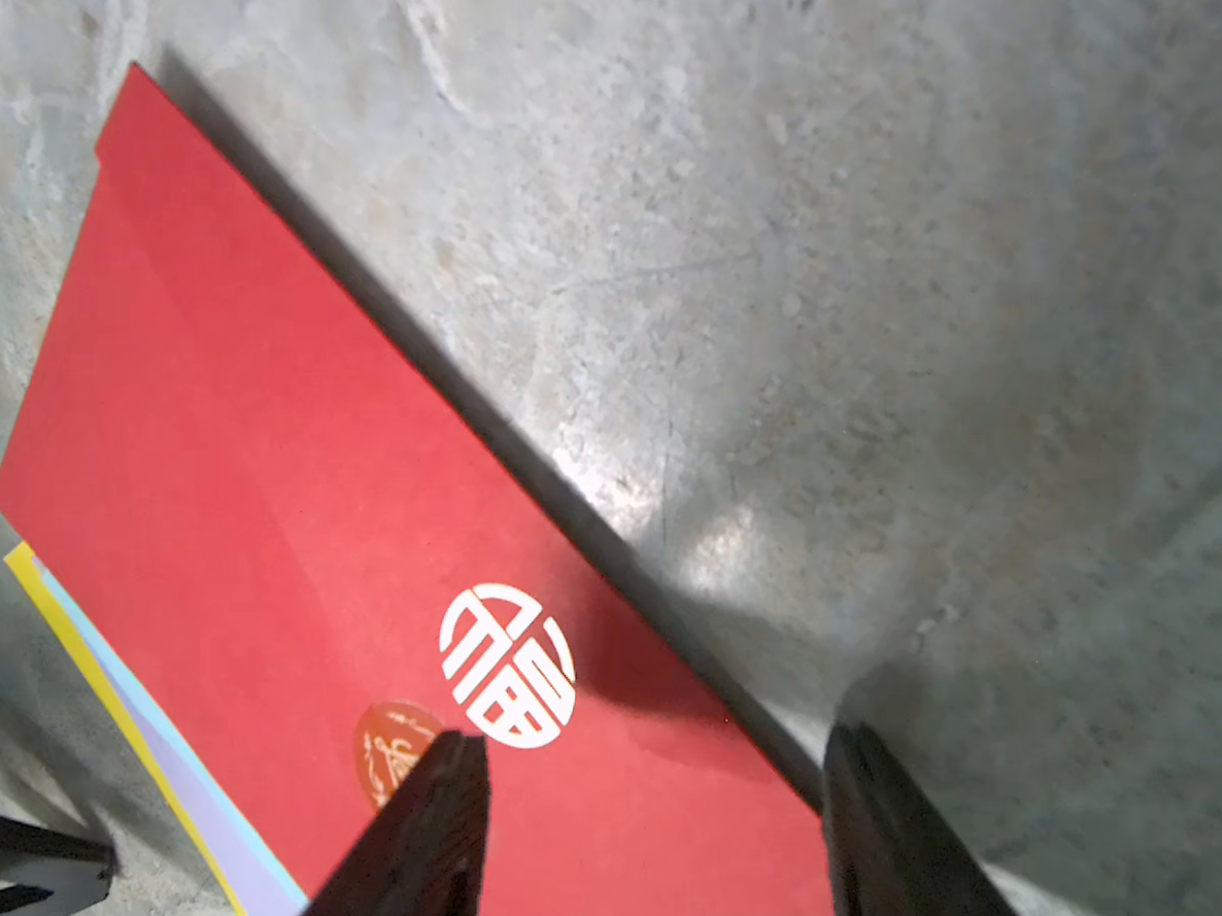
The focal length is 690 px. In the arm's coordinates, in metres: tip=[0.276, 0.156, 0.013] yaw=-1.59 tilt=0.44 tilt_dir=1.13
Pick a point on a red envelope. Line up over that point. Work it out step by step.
Red envelope: pixel (304, 550)
Where the gripper would land: (678, 704)
Offset right in the image ~ -0.077 m
Offset up in the image ~ 0.007 m
Image right, in the arm's axes = (cos(yaw), sin(yaw)) = (cos(-1.59), sin(-1.59)) = (-0.019, -1.000)
Image up, in the arm's axes = (-sin(yaw), cos(yaw)) = (1.000, -0.019)
Move = offset right * image right + offset up * image up = -0.077 * (-0.019, -1.000) + 0.007 * (1.000, -0.019) = (0.008, 0.077) m
Target = tip + move = (0.276, 0.156) + (0.008, 0.077) = (0.284, 0.233) m
Length of the move = sqrt(0.008**2 + 0.077**2) = 0.077 m
Lined up before the move (within 0.02 m)? 0.077 >= 0.02, so no
